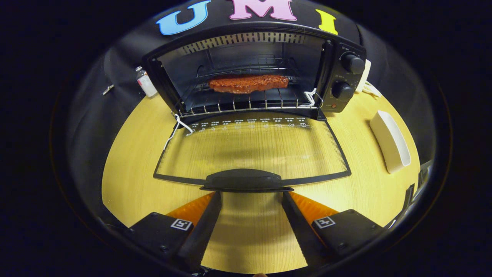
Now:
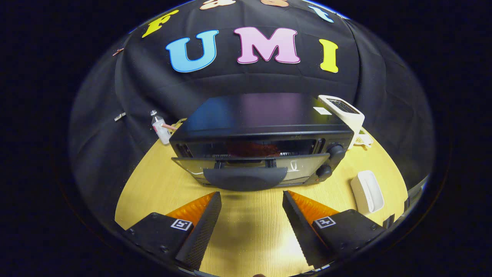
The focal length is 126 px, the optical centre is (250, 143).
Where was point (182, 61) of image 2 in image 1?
[171, 26]
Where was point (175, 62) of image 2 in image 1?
[164, 29]
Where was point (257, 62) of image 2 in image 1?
[251, 16]
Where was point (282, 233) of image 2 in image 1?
hidden
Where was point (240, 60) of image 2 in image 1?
[232, 15]
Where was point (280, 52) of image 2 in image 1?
[277, 10]
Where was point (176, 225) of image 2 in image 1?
on the gripper
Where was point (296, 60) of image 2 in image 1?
[296, 17]
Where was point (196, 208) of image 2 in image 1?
on the gripper
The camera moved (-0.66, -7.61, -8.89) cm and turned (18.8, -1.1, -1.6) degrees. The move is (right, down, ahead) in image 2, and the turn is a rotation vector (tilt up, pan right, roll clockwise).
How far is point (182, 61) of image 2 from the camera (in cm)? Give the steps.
Match in image 1: (171, 26)
Lens distortion: too large to triangulate
Depth ≈ 52.2 cm
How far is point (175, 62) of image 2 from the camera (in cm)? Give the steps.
Match in image 1: (164, 29)
Lens distortion: too large to triangulate
Depth ≈ 51.6 cm
